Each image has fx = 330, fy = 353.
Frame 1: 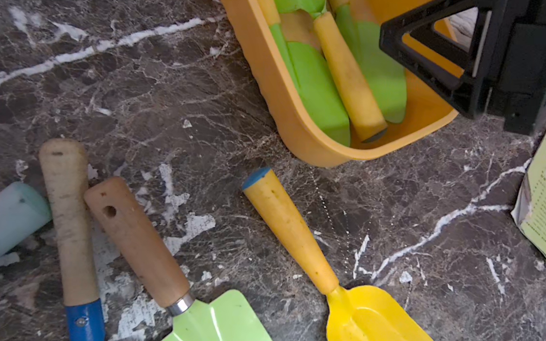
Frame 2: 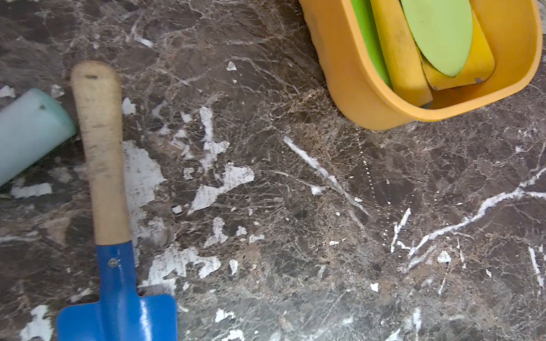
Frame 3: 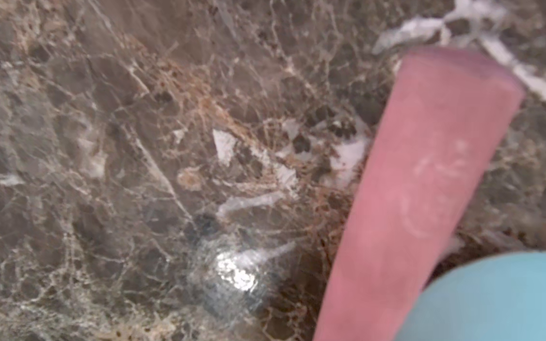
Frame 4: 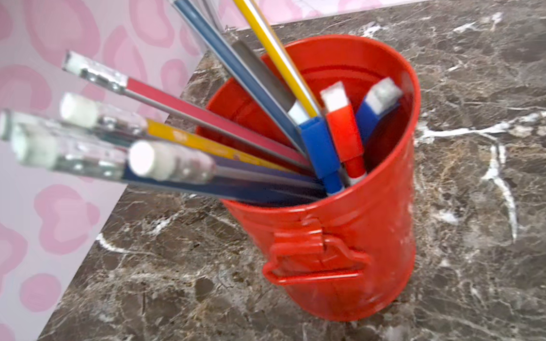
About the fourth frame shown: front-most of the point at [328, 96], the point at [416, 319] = the point at [328, 96]
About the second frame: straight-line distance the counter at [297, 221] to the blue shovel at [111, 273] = 11.8 centimeters
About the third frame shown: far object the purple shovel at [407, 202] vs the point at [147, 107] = the point at [147, 107]
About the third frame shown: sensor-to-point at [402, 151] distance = 6.6 centimeters
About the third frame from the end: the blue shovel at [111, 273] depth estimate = 18.2 centimeters
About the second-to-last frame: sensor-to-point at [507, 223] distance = 8.9 centimeters
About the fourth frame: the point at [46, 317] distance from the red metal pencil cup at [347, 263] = 31.3 centimeters
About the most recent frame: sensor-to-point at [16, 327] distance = 28.7 centimeters
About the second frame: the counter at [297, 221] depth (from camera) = 23.1 centimeters
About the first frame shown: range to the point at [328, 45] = 27.2 centimeters
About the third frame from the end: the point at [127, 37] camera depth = 22.1 centimeters
